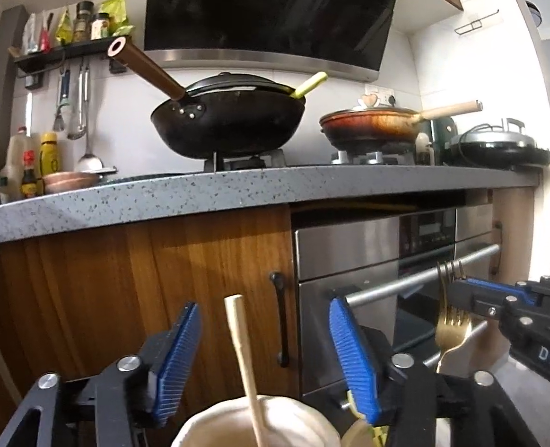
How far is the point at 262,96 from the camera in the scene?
51.9cm

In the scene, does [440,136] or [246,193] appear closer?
[246,193]

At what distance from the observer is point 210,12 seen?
2.322ft

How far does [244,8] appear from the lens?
0.732 metres

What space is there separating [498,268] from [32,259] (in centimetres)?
104.4

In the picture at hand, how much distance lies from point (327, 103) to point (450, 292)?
1026 millimetres

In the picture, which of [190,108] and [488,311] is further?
[190,108]

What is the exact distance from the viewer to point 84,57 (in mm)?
659

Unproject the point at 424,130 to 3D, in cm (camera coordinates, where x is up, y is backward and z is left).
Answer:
(38.1, -103.6, -61.2)

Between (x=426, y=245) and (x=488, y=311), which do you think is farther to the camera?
(x=426, y=245)

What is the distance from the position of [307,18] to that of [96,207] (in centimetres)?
92.9

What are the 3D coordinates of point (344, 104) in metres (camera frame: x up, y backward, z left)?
(0.474, -1.074, -0.276)

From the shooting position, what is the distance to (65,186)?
587 mm

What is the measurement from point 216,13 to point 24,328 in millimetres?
924

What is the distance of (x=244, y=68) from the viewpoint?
919mm

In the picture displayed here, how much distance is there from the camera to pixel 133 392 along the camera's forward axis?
65mm

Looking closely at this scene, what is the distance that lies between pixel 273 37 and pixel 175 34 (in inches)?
12.78

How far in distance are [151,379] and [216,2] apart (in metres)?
0.963

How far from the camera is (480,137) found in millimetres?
707

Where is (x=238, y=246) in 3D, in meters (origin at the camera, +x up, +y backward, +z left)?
(-0.029, -0.372, 0.047)

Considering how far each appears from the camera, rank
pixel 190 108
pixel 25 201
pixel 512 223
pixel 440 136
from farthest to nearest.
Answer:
pixel 440 136 → pixel 512 223 → pixel 190 108 → pixel 25 201

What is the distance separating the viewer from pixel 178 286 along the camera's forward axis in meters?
0.347

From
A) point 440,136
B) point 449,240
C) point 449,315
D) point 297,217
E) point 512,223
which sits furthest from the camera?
point 440,136
